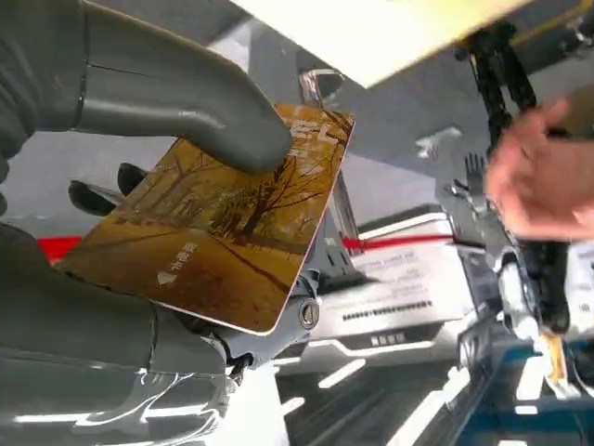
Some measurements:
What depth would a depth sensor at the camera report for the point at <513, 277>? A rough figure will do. 1.8 metres.
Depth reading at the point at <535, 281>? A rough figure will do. 1.8 metres.
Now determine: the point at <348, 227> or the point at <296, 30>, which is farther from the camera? The point at <348, 227>.
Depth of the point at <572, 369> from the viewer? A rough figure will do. 1.8 metres.
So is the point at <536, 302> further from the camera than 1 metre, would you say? Yes.
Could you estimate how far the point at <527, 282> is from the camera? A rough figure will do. 1.8 metres.
